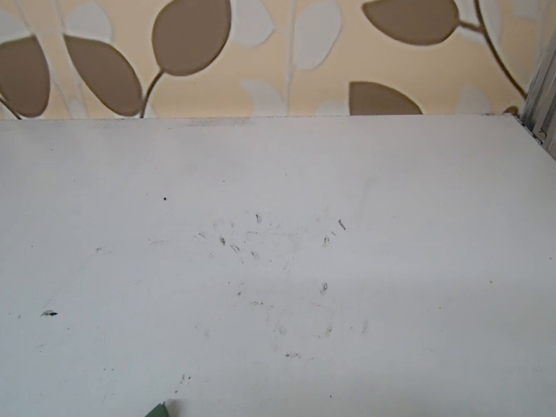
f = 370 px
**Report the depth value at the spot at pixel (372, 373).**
20.1 cm

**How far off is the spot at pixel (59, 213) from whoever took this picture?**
33.5 cm

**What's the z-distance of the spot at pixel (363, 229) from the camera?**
29.8 cm

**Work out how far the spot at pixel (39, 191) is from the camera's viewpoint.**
36.4 cm

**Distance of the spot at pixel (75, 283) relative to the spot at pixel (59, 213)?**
9.3 cm

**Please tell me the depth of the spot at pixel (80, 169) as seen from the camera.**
39.1 cm

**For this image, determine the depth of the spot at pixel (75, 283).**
26.9 cm

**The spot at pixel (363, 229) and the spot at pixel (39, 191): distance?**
30.4 cm

